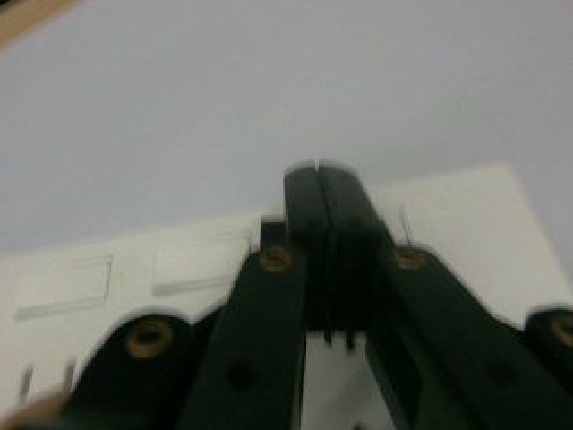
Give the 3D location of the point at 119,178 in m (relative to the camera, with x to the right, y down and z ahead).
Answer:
(-0.073, -0.016, 0.171)

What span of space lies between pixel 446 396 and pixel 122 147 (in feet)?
0.559

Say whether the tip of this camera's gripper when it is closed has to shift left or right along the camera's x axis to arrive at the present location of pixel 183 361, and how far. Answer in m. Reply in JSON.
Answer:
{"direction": "left", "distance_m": 0.026}

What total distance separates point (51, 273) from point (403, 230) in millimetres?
109

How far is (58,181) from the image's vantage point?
177 mm

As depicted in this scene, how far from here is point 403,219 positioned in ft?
0.363

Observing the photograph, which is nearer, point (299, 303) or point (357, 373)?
point (299, 303)

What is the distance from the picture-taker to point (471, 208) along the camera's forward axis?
10.9 cm

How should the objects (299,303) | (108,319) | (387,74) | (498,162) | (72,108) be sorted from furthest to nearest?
(72,108) > (387,74) > (498,162) > (108,319) > (299,303)

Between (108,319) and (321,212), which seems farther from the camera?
(108,319)

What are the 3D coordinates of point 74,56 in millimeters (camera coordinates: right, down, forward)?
(-124, -92, 226)

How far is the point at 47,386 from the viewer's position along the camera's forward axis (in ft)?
0.344

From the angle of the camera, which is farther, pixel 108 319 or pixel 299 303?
pixel 108 319

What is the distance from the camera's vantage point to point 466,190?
0.112 metres

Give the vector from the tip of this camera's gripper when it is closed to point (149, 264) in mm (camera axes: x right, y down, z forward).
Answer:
(-52, 13, 7)

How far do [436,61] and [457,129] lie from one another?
1.59 inches

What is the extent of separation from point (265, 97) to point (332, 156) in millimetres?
48

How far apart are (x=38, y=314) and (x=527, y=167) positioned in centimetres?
16.8

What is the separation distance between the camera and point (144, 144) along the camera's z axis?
17.9 cm

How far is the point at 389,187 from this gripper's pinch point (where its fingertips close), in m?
0.023

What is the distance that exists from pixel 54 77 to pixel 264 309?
22.1cm

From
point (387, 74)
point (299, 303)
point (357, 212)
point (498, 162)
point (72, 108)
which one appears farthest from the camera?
point (72, 108)

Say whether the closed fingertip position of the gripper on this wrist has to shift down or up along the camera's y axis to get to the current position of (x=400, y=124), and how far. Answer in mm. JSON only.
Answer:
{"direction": "up", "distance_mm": 39}

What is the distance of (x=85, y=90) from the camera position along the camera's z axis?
0.683ft

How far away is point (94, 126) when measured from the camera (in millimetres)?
192

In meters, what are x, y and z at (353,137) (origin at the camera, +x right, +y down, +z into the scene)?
(0.027, -0.032, 0.158)

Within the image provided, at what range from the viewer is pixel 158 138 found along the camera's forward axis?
0.179 metres
